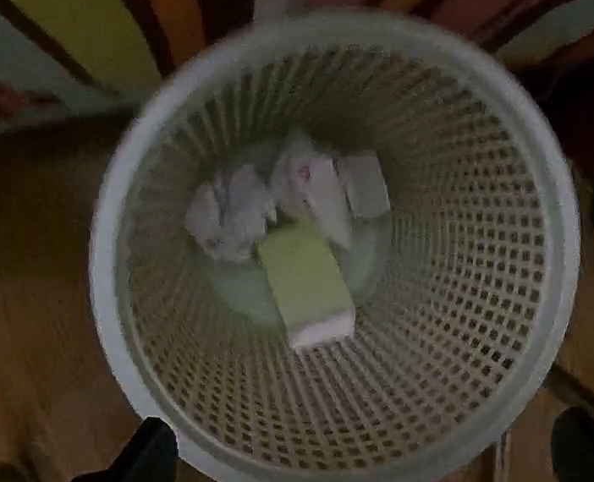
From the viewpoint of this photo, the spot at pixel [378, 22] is 0.217 m away.
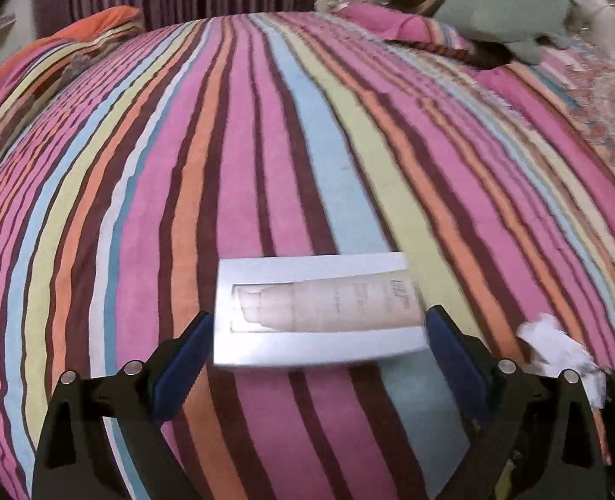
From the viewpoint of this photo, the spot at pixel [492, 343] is 0.125 m away.
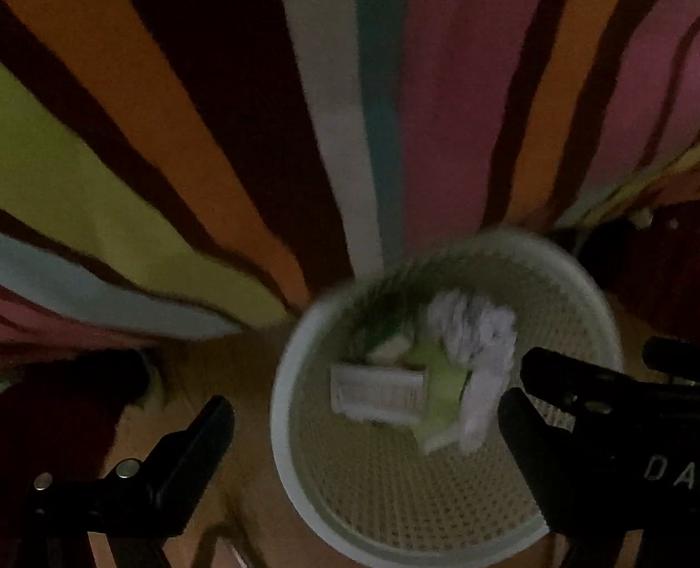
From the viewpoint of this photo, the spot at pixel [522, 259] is 0.198 m away.
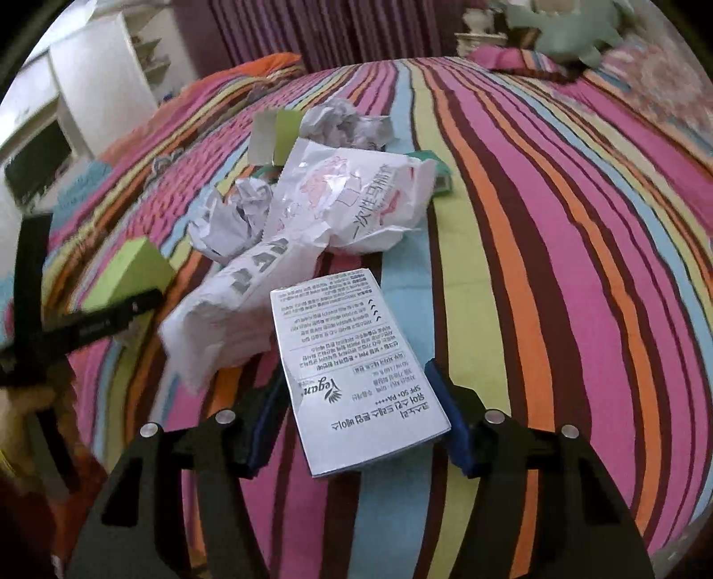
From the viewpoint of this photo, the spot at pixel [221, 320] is 0.110 m away.
